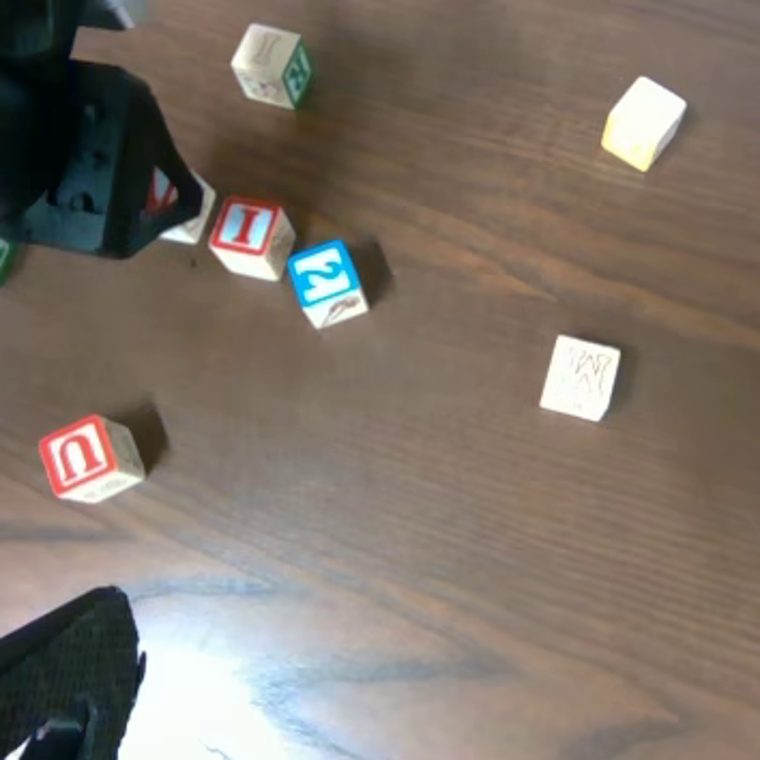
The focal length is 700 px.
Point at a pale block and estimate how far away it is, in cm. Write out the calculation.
Position in the image: (580, 385)
Endpoints: (571, 415), (590, 342)
Size in pixels = sqrt((590 - 571)^2 + (415 - 342)^2) = 75 px
Real size: about 3.5 cm
Depth = focal length * real size / size in pixels = 700 * 3.5 / 75 = 32.7 cm
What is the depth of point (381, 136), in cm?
39.7
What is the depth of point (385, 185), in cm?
38.8
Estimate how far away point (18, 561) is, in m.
0.339
